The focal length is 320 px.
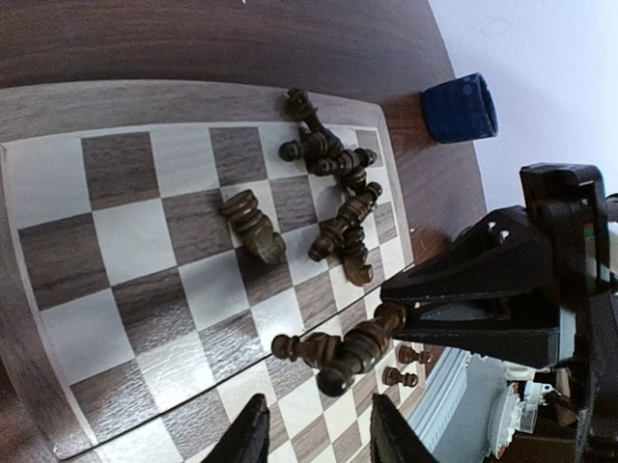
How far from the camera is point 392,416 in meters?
0.08

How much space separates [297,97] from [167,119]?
79 mm

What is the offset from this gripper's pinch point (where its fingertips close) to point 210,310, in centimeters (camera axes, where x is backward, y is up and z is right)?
(-4.6, 2.2, -5.0)

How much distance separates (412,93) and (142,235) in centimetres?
37.5

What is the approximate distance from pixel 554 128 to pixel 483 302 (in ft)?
1.89

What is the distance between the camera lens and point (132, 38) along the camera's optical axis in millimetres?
133

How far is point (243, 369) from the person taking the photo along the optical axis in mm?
149

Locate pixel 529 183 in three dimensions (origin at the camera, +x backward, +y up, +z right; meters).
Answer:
(-0.134, 0.028, 0.103)

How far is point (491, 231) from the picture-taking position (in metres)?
0.15

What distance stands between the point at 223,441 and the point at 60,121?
0.408 feet

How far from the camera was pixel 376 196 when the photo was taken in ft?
0.70

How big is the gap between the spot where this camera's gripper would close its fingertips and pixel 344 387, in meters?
0.01

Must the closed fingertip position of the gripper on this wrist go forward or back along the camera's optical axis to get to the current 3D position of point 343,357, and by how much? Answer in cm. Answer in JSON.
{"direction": "forward", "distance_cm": 1.8}

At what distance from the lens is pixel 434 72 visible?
17.99 inches

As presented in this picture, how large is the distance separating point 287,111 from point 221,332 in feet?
0.42

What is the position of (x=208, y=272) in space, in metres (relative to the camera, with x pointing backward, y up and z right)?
(-0.140, -0.014, -0.049)

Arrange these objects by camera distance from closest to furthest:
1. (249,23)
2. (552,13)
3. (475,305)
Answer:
(475,305)
(249,23)
(552,13)

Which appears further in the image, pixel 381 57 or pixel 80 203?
pixel 381 57

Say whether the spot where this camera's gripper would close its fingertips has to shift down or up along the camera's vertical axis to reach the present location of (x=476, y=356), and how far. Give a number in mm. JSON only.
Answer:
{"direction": "down", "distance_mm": 155}

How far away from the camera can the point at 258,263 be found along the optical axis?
0.16 meters

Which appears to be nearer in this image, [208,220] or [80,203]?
[80,203]

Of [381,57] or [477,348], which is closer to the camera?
[477,348]

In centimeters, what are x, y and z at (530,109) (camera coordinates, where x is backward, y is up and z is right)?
(-52.3, 26.5, 42.8)

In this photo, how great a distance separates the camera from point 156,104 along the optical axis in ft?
0.41

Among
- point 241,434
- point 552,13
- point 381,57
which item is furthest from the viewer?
point 552,13

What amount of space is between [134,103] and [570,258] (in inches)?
7.38

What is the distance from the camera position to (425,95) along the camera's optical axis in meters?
0.39
